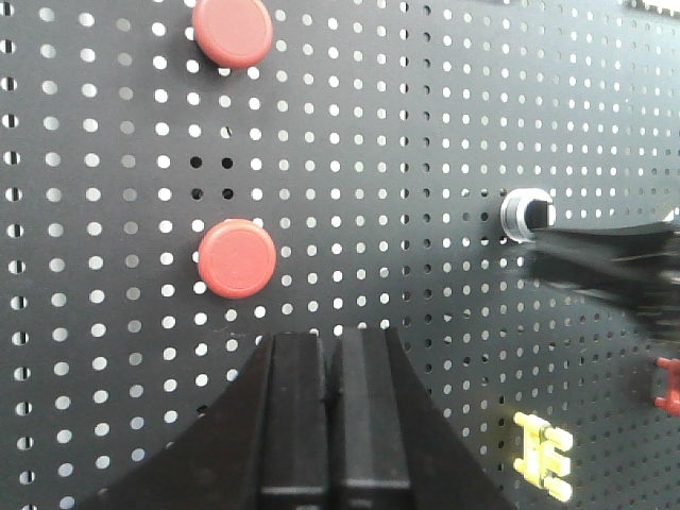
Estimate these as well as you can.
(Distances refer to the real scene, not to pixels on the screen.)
distance from point x=68, y=66 to point x=66, y=437 is roughly 17.3 cm
The distance from the camera to point x=324, y=154 minus the distance to point x=69, y=296 comes out to 5.3 cm.
In camera coordinates, point x=634, y=78 has a depth of 42.1 cm.
Point x=485, y=85 sits 34.9 cm from the camera.
The range from the camera to point x=68, y=66 is 24.1 cm.
Point x=47, y=218 sits 24.0 cm from the camera.
The camera depth at point x=66, y=437 is 25.0 cm.
